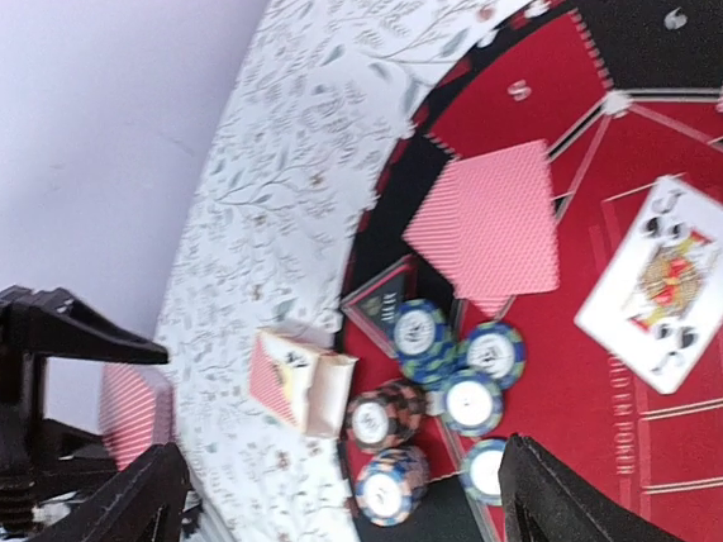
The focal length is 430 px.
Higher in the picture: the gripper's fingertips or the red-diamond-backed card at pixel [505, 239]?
the red-diamond-backed card at pixel [505, 239]
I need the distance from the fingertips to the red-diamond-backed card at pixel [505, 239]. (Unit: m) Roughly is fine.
0.18 meters
